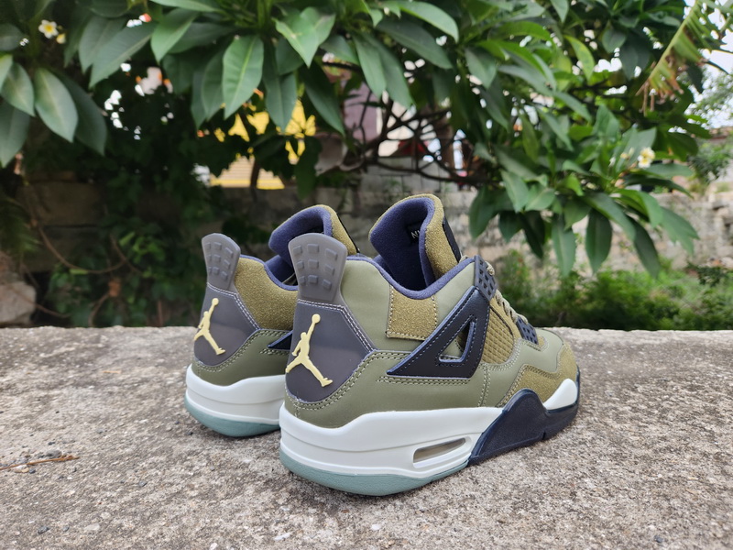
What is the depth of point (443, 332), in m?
0.324
